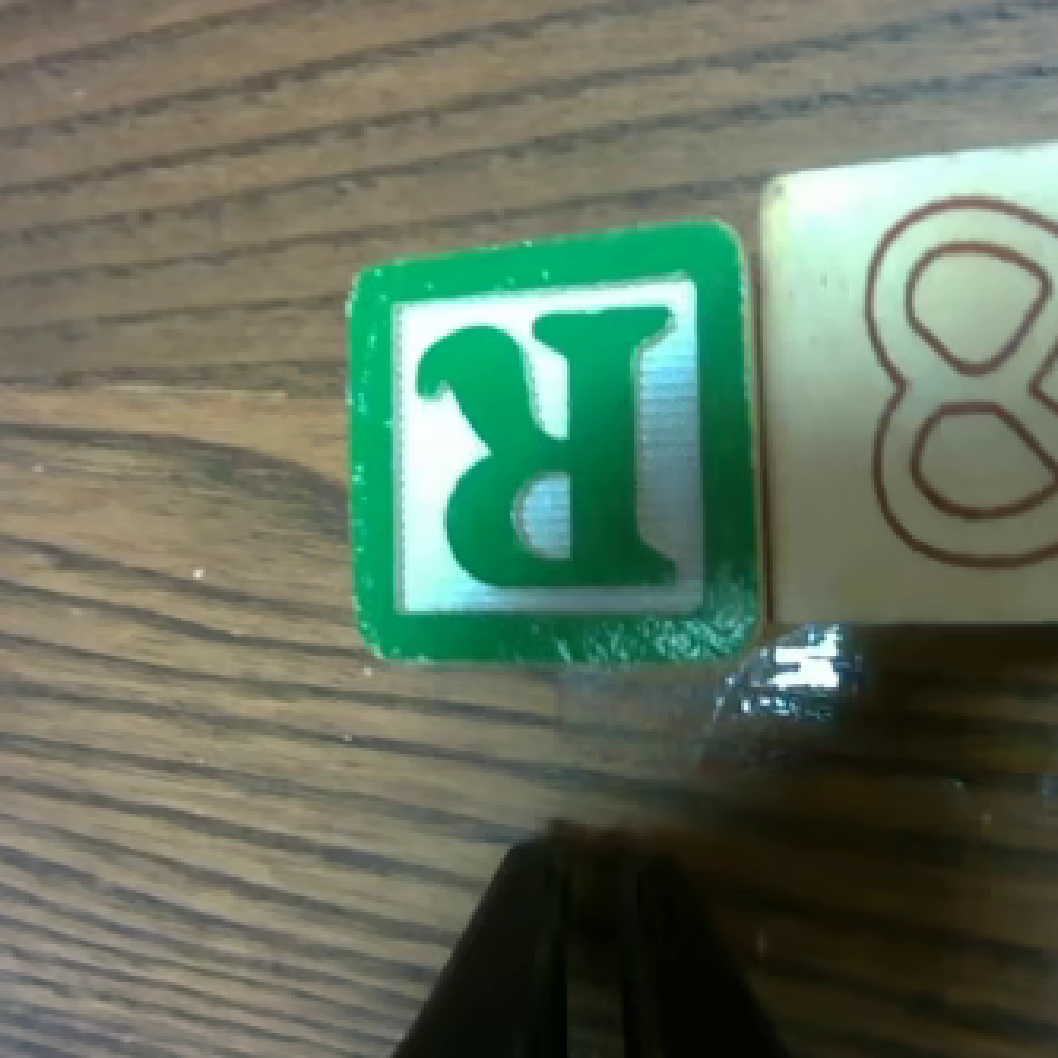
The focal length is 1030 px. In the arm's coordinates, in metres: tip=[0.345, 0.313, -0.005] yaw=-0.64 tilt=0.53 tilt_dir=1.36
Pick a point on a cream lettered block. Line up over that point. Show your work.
Cream lettered block: at (1012, 454)
Going straight down, the gripper lands at: (639, 887)
Offset right in the picture ≈ 0.031 m
Offset up in the picture ≈ 0.038 m
Picture right, in the arm's axes = (cos(yaw), sin(yaw)) = (cos(-0.64), sin(-0.64)) = (0.802, -0.597)
Picture up, in the arm's axes = (-sin(yaw), cos(yaw)) = (0.597, 0.802)
Move = offset right × picture right + offset up × picture up = 0.031 × (0.802, -0.597) + 0.038 × (0.597, 0.802) = (0.048, 0.012) m
Target = tip + move = (0.345, 0.313) + (0.048, 0.012) = (0.393, 0.325) m
Length of the move = √(0.048² + 0.012²) = 0.049 m
Lined up before the move (within 0.02 m)? 0.049 ≥ 0.02, so no
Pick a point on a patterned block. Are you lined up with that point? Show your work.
Patterned block: at (549, 356)
Going straight down, the gripper lands at: (639, 887)
Offset right in the picture ≈ 0.000 m
Offset up in the picture ≈ 0.046 m
Picture right, in the arm's axes = (cos(yaw), sin(yaw)) = (cos(-0.64), sin(-0.64)) = (0.802, -0.597)
Picture up, in the arm's axes = (-sin(yaw), cos(yaw)) = (0.597, 0.802)
Move = offset right × picture right + offset up × picture up = 0.000 × (0.802, -0.597) + 0.046 × (0.597, 0.802) = (0.027, 0.037) m
Target = tip + move = (0.345, 0.313) + (0.027, 0.037) = (0.372, 0.350) m
Length of the move = √(0.027² + 0.037²) = 0.046 m
Lined up (within 0.02 m)? 0.046 ≥ 0.02, so no
